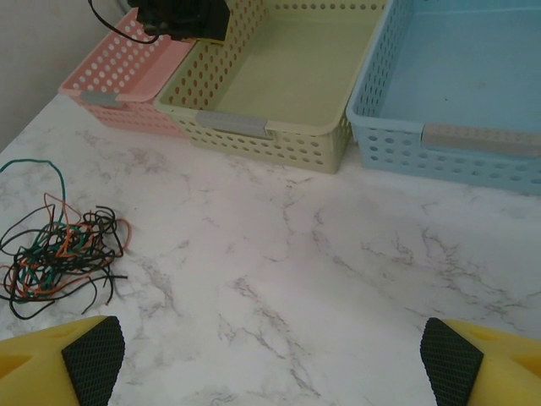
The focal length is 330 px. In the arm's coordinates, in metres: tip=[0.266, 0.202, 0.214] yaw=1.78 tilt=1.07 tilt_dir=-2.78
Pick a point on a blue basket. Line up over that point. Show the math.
Blue basket: at (444, 106)
Spot straight below the gripper: (345, 394)
Offset right in the image ~ 0.140 m
Offset up in the image ~ 0.269 m
Image right, in the arm's axes = (cos(yaw), sin(yaw)) = (cos(1.78), sin(1.78)) = (-0.208, 0.978)
Image up, in the arm's axes = (-sin(yaw), cos(yaw)) = (-0.978, -0.208)
Move = offset right * image right + offset up * image up = 0.140 * (-0.208, 0.978) + 0.269 * (-0.978, -0.208) = (-0.292, 0.081) m
New position = tip + move = (0.266, 0.202) + (-0.292, 0.081) = (-0.026, 0.283) m
Length of the move = sqrt((-0.292)**2 + 0.081**2) = 0.303 m
Lined up before moving (within 0.02 m)? 0.303 >= 0.02, so no
